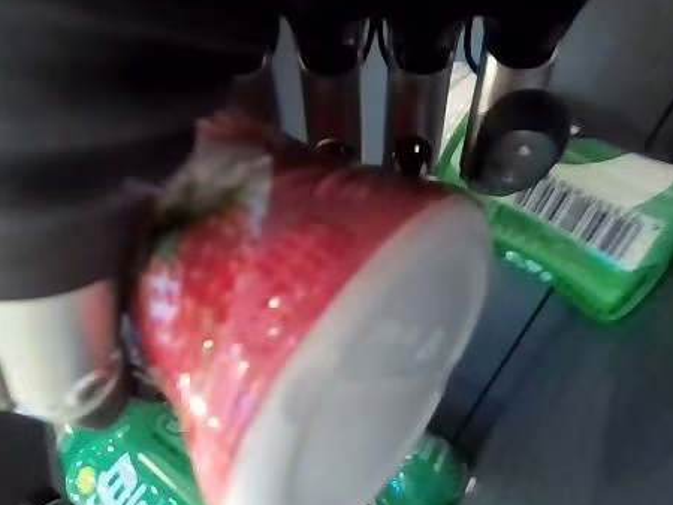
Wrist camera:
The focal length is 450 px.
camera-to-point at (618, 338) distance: 16.7 centimeters
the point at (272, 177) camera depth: 7.6 centimeters
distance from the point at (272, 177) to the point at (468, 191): 3.4 centimeters
